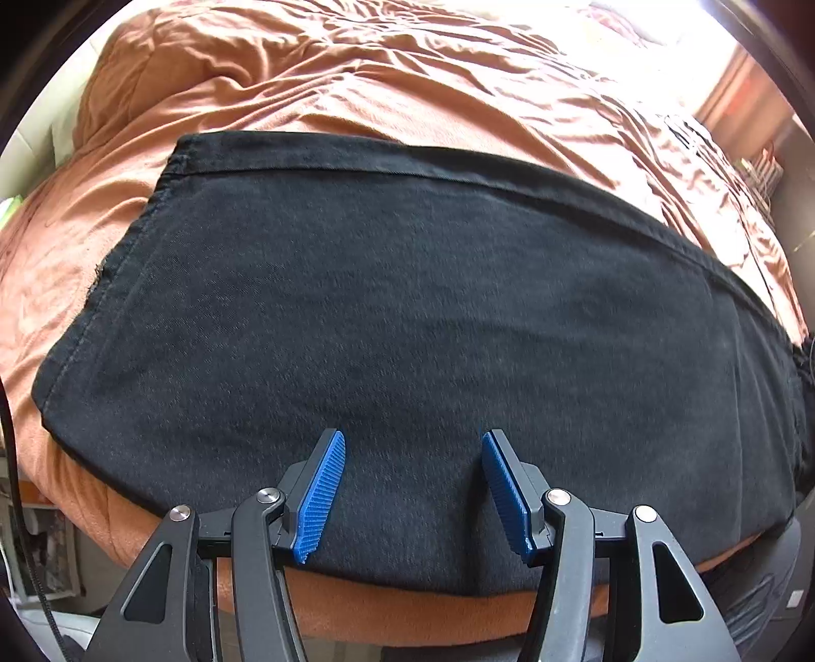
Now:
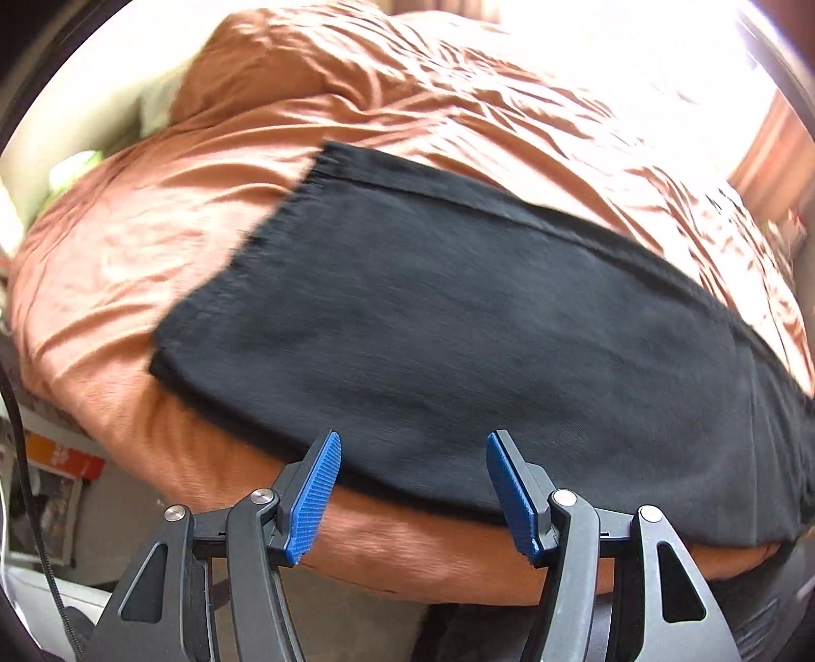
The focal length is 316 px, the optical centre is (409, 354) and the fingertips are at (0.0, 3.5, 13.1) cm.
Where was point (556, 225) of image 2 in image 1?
[451, 168]
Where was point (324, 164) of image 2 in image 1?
[174, 164]
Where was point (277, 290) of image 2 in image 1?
[120, 327]
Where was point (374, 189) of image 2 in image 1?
[225, 176]
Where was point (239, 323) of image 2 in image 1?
[95, 370]
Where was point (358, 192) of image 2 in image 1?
[208, 185]
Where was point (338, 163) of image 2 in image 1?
[189, 158]
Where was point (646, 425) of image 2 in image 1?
[581, 426]
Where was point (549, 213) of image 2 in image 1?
[441, 154]
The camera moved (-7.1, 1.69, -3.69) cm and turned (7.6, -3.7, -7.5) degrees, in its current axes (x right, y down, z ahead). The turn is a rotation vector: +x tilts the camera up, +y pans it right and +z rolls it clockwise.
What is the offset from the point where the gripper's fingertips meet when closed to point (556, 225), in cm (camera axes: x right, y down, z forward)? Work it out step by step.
Same point in image 1: (451, 168)
Lens distortion: too large to triangulate
Depth ≈ 22.7 cm
Right of the camera ≈ 12.3 cm
Down from the camera ≈ -10.8 cm
From the fingertips = (right, down, depth) - fingertips = (12.3, -10.8, 22.7) - (0.0, 3.5, 13.1) = (12.3, -14.3, 9.6) cm
If I closed now, would that point be between the fingertips? no
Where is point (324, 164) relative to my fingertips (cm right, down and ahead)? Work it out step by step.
Same point in image 1: (174, 164)
Lens distortion: too large to triangulate
Depth ≈ 21.8 cm
Right of the camera ≈ -7.0 cm
Down from the camera ≈ -15.6 cm
From the fingertips = (right, down, depth) - fingertips = (-7.0, -15.6, 21.8) - (0.0, 3.5, 13.1) = (-7.0, -19.1, 8.7) cm
If I closed now, would that point be between the fingertips? no
